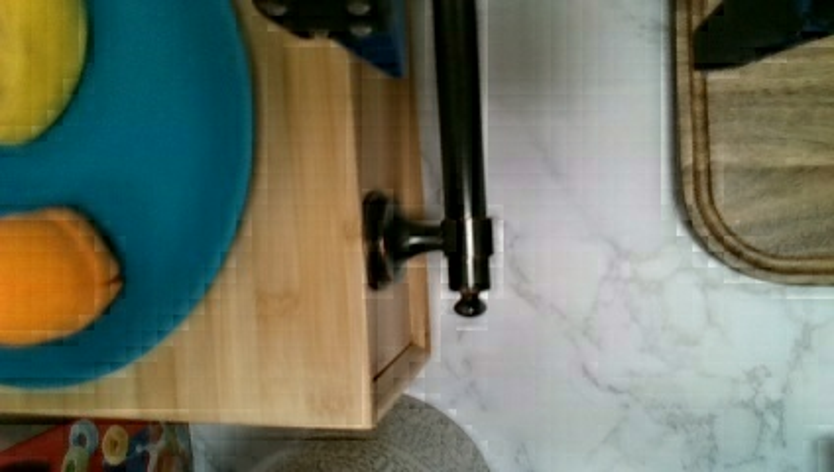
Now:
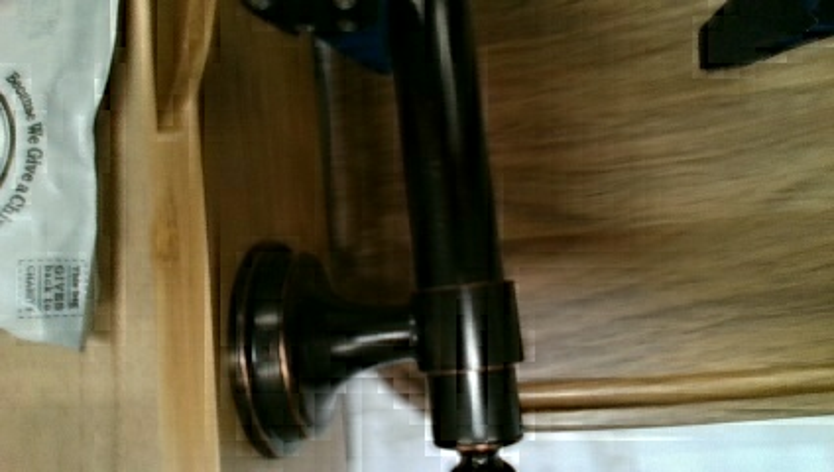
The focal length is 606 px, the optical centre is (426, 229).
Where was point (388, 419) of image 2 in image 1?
[695, 275]
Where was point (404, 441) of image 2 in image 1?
[705, 289]
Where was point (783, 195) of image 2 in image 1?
out of view
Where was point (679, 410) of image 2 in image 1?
out of view
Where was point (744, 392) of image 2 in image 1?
out of view
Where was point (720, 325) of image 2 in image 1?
out of view
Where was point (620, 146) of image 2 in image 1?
out of view
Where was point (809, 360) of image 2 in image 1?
out of view
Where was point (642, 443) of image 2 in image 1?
out of view
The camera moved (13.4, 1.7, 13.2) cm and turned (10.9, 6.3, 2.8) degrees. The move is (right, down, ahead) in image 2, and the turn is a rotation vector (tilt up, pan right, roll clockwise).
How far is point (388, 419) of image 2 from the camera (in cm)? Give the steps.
Same point in image 1: (695, 275)
Lens distortion: small
Corrected for the turn = (695, 275) rotated by (-10.9, -6.3, -2.8) degrees = (630, 378)
Shift in x = 630 − 388 = 242 px
Pixels from centre = 630 − 426 = 204 px
Depth = (focal length × move right − pixels from centre × move ahead) / shift = (606 × 13.4 − 204 × 13.2) / 242 = (8120.4 − 2692.8) / 242 = 5427.6 / 242 = 22.4 cm
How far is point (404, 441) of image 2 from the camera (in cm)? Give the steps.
Same point in image 1: (705, 289)
Lens distortion: small
Corrected for the turn = (705, 289) rotated by (-10.9, -6.3, -2.8) degrees = (641, 392)
Shift in x = 641 − 404 = 237 px
Pixels from centre = 641 − 426 = 215 px
Depth = (focal length × move right − pixels from centre × move ahead) / shift = (606 × 13.4 − 215 × 13.2) / 237 = (8120.4 − 2838) / 237 = 5282.4 / 237 = 22.3 cm
